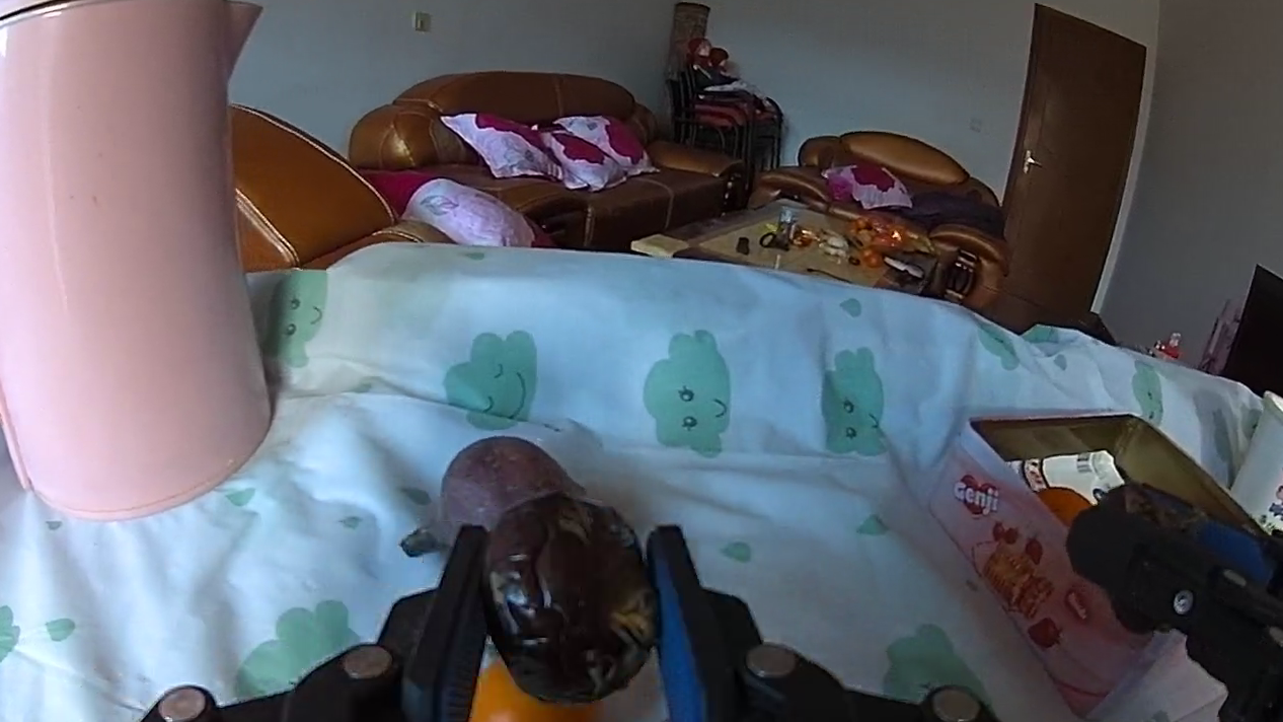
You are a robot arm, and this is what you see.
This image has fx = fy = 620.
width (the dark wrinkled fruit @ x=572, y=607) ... 1.1 inches
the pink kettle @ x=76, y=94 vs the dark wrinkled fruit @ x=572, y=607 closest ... the dark wrinkled fruit
